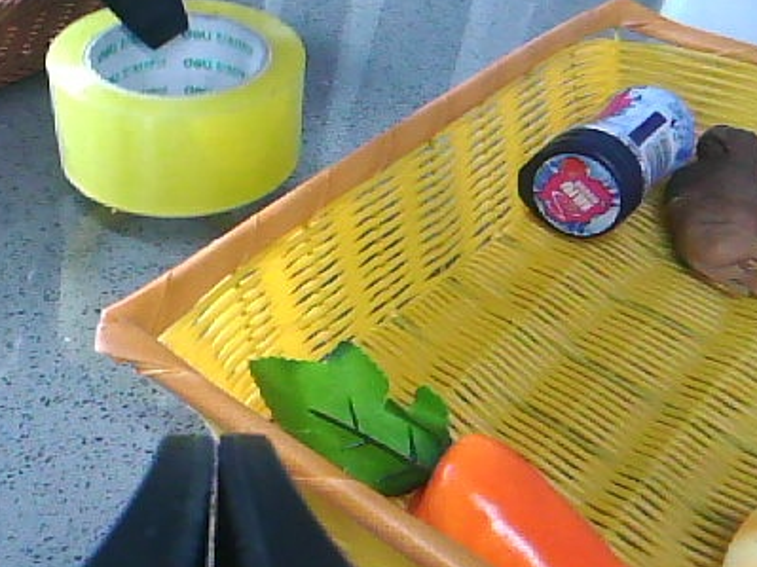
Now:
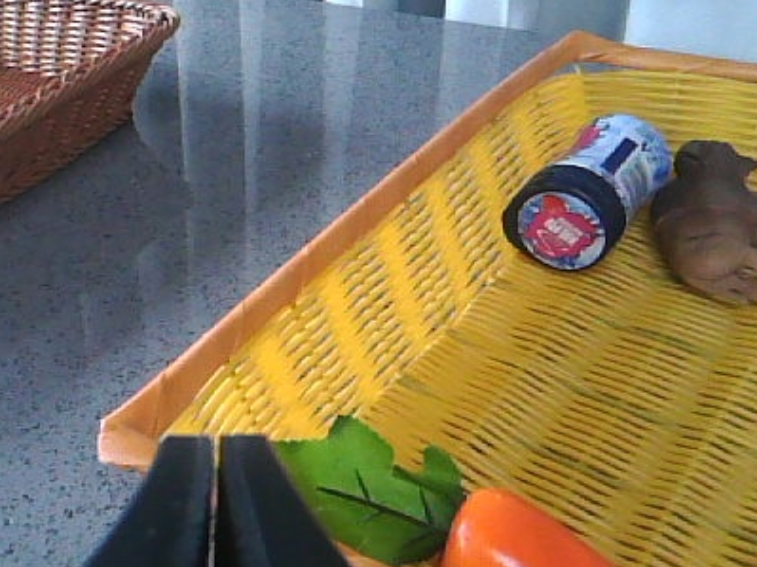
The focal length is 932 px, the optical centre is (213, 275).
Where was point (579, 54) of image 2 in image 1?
[621, 20]
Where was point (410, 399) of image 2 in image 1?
[402, 339]
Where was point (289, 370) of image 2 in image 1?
[291, 292]
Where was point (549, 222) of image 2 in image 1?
[566, 185]
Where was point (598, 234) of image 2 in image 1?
[614, 203]
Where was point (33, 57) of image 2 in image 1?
out of view
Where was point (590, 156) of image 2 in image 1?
[619, 124]
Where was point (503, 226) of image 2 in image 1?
[518, 182]
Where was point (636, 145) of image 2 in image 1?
[665, 120]
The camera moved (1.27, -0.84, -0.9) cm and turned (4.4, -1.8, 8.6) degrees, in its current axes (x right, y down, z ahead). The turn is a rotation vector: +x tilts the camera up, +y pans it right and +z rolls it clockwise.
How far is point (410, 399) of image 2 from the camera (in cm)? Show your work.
Same point in image 1: (402, 339)
Lens distortion: small
Without the rotation = (402, 339) rotated by (-4.4, 1.8, -8.6) degrees = (447, 380)
Disparity in x = 447 - 410 = 37 px
Pixels from centre = 447 - 213 = 234 px
Depth = (focal length * move right - pixels from centre * move ahead) / disparity = (932 * 1.27 - 234 * (-0.9)) / 37 = (1183.64 - (-210.6)) / 37 = 1394.24 / 37 = 37.7 cm
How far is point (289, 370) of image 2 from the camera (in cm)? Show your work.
Same point in image 1: (291, 292)
Lens distortion: small
Without the rotation = (291, 292) rotated by (-4.4, 1.8, -8.6) degrees = (328, 350)
Disparity in x = 328 - 289 = 39 px
Pixels from centre = 328 - 213 = 115 px
Depth = (focal length * move right - pixels from centre * move ahead) / disparity = (932 * 1.27 - 115 * (-0.9)) / 39 = (1183.64 - (-103.5)) / 39 = 1287.14 / 39 = 33.0 cm
